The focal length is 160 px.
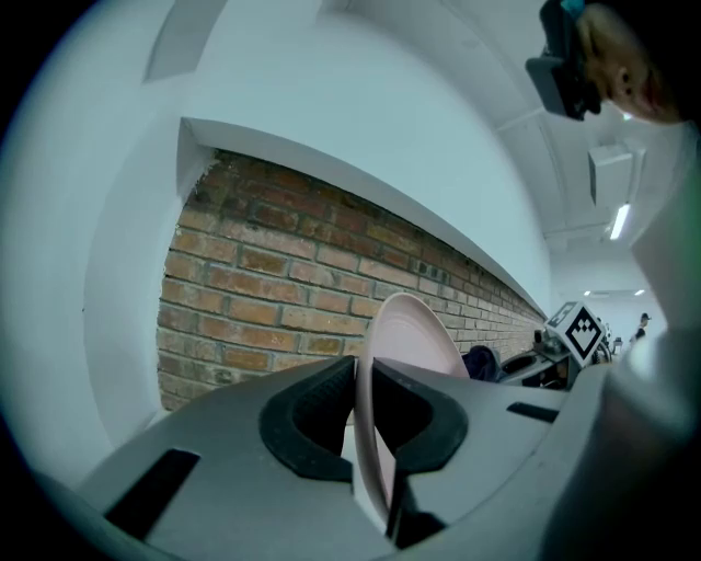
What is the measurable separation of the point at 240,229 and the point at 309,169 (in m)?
0.214

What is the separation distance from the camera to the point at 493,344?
34.14 inches

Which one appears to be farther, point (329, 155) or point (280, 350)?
point (280, 350)

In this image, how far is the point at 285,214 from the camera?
1.267 feet

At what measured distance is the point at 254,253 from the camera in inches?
13.97

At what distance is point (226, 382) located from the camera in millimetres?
305

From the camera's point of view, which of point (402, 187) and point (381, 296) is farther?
point (381, 296)

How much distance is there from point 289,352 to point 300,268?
0.688 feet

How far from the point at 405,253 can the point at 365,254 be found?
0.520 ft

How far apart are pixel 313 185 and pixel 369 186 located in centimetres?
16.1

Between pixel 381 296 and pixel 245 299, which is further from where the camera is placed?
pixel 381 296

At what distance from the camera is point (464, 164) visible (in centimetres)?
45.1

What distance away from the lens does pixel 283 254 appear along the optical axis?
382 mm

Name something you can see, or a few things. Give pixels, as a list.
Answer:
- plate (406, 352)

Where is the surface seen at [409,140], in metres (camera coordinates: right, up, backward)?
(0.148, 0.362, -0.346)

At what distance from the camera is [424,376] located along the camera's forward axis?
0.242ft

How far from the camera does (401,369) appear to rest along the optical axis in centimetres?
8.4

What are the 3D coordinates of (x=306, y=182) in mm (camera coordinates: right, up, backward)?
(-126, 266, -408)
